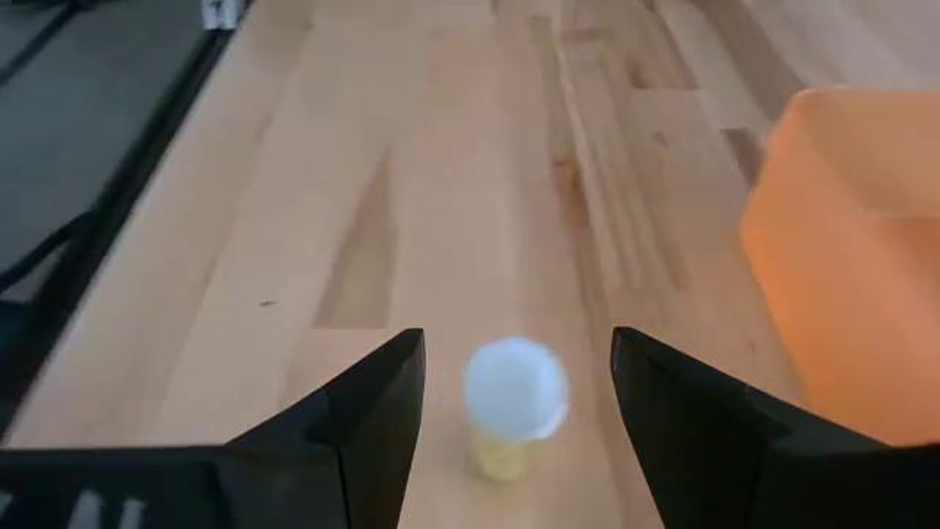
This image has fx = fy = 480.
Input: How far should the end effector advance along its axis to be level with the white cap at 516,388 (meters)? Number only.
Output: 0.005
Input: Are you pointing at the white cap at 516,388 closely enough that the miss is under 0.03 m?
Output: Yes
